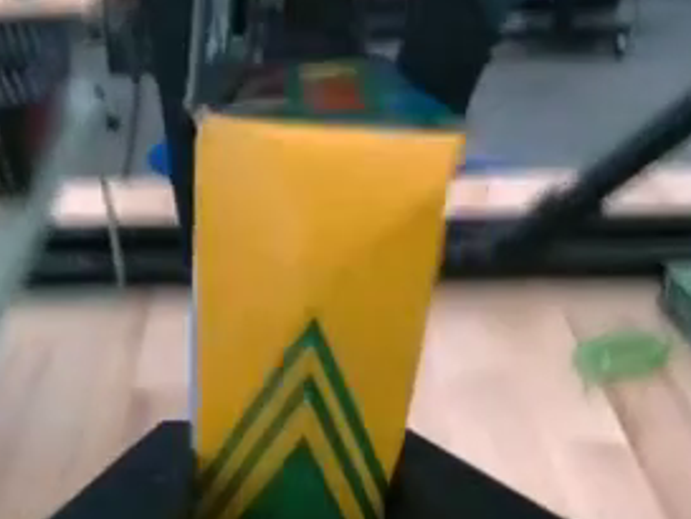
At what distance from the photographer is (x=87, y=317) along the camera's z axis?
1.756 feet

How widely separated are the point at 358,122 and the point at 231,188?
0.60 inches

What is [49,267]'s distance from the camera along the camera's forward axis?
565mm

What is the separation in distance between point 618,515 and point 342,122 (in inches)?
14.72

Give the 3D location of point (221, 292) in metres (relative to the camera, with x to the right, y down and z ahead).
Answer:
(-0.014, 0.004, 0.090)

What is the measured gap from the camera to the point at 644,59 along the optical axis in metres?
3.32

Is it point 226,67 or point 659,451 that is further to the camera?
point 659,451

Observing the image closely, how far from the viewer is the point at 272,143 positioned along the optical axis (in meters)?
0.09

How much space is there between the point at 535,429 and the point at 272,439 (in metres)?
0.39

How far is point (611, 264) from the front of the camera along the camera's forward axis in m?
0.60

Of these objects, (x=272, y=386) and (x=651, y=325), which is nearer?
(x=272, y=386)

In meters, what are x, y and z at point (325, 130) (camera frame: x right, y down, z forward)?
(-0.002, -0.013, 0.086)

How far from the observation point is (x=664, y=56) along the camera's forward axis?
3348 mm

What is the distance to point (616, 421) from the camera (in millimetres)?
472

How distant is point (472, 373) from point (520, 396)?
0.103 feet

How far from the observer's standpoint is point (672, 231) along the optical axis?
2.055 ft

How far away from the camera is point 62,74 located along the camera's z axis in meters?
0.36

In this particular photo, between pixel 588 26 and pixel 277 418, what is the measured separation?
11.878 ft

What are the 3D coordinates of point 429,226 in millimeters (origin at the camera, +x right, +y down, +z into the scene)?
(8, -3, 90)

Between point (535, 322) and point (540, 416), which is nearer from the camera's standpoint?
point (540, 416)

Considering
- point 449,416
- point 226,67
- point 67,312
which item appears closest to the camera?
point 226,67

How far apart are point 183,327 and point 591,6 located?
3.25 m

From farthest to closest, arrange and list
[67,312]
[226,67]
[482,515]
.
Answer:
[67,312] → [226,67] → [482,515]
